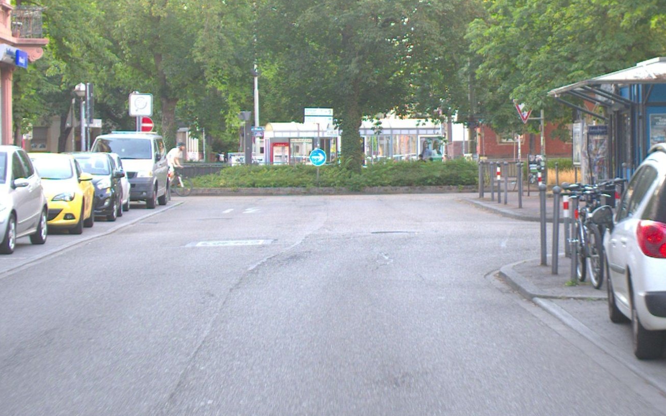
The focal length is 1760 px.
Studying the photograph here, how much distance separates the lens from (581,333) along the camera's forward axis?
14.8 meters

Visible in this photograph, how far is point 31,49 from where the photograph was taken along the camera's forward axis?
49053 mm

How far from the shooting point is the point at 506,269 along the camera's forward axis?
879 inches

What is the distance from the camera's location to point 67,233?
104ft

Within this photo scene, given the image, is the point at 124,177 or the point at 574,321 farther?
the point at 124,177

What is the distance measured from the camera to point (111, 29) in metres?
63.7

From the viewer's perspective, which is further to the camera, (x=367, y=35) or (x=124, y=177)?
(x=367, y=35)

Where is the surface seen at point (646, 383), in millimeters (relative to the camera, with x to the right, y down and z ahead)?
(2088, 1166, 11717)

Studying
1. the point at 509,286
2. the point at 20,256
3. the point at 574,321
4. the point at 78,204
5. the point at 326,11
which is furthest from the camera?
the point at 326,11

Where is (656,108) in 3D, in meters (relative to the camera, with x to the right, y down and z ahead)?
(6.68, -2.04, 36.24)

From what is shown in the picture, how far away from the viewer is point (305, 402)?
1059 cm

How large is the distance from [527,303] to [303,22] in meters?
47.1

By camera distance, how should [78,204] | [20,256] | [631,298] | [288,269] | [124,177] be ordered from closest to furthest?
[631,298] < [288,269] < [20,256] < [78,204] < [124,177]

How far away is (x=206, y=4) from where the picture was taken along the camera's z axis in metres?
71.8

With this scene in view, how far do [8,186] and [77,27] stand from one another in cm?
2961

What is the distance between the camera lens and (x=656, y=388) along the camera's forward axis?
37.5ft

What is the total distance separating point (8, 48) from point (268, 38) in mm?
18047

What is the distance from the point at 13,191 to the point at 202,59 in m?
38.4

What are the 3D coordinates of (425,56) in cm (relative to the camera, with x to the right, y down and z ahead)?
(325, -532, 6181)

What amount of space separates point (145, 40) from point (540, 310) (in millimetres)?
49759

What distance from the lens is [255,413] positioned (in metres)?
10.2

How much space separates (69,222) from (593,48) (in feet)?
62.4

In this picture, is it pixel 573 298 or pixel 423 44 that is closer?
pixel 573 298
